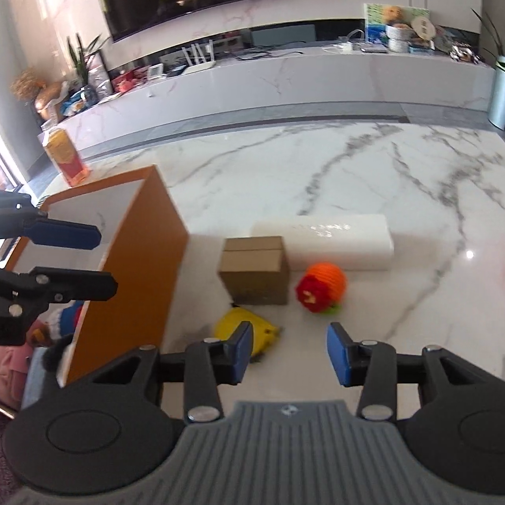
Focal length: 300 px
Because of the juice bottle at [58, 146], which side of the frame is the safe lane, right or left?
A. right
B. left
A.
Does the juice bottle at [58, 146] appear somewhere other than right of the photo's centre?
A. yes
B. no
A.
